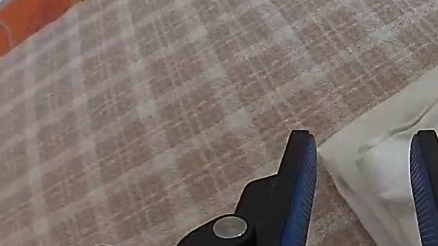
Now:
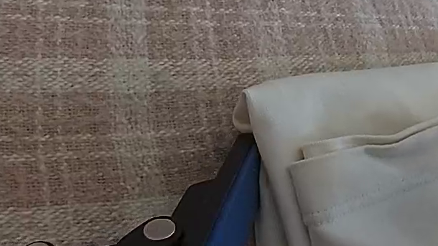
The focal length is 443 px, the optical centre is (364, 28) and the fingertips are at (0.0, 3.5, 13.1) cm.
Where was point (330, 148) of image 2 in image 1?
[371, 145]
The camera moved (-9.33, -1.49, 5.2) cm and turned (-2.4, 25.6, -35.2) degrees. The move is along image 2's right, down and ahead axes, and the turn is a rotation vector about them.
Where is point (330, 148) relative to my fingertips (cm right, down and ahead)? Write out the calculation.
In image 1: (371, 145)
Lens distortion: small
Without the rotation = (371, 145) rotated by (2.4, -25.6, 35.2) degrees = (99, 56)
Disparity in x = 99 - 330 = -231 px
Pixels from centre = 99 - 364 = -265 px
Depth = (focal length · move right - pixels from centre · move ahead) / disparity = (443 · (-9.33) - (-265) · 5.2) / (-231) = (-4133.19 - (-1378)) / (-231) = -2755.19 / (-231) = 11.9 cm
Right of the camera = (x - centre x) · depth / focal length = (330 - 364) · 11.9 / 443 = -0.9 cm
Down from the camera = (y - centre y) · depth / focal length = (148 - 28) · 11.9 / 443 = 3.2 cm
Offset = (right, down, depth) - fingertips = (-0.9, 3.2, 11.9) - (0.0, 3.5, 13.1) = (-0.9, -0.3, -1.2) cm
Is that point where the fingertips would close? yes
